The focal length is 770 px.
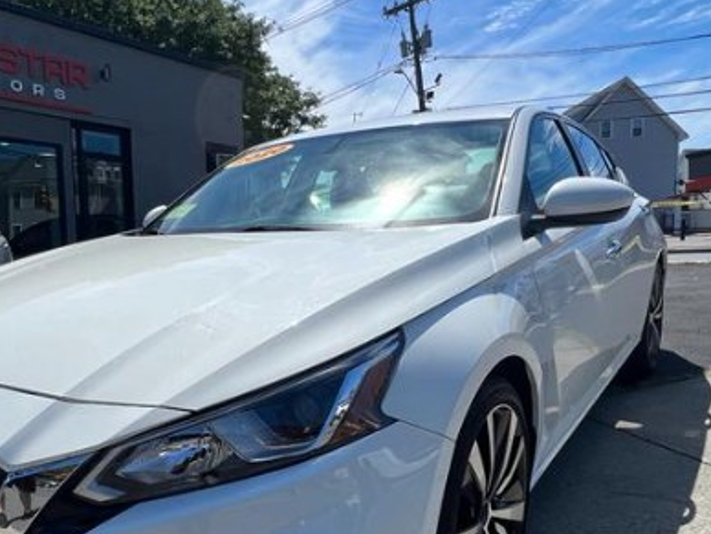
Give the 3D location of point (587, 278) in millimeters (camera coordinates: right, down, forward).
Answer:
(871, 56, 3174)

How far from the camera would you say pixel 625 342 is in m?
4.11

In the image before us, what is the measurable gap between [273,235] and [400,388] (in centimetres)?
102

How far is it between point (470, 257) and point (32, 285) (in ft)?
4.19

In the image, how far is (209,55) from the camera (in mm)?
24937

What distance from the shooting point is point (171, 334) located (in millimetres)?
1627

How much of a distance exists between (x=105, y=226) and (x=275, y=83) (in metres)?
17.7

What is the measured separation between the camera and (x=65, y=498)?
1307mm

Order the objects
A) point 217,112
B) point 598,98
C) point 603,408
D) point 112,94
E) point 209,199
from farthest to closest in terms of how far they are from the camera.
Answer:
point 598,98 → point 217,112 → point 112,94 → point 603,408 → point 209,199

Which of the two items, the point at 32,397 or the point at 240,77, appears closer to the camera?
the point at 32,397

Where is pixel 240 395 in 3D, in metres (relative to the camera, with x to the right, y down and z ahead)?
(-0.22, 0.25, 1.43)

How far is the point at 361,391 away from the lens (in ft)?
5.15

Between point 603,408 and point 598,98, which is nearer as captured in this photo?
point 603,408

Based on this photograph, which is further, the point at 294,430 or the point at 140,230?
the point at 140,230

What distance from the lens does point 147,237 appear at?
9.73 ft

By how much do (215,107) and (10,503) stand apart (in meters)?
16.3

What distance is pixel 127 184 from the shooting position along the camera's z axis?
14.8 m

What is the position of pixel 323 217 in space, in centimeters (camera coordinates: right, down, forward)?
(-13, -17, 273)

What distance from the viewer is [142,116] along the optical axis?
14956 mm

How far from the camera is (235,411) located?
1421mm

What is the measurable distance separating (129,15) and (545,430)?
79.2 ft

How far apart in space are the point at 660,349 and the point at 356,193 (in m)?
4.03

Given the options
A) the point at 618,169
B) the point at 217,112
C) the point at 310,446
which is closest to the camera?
the point at 310,446
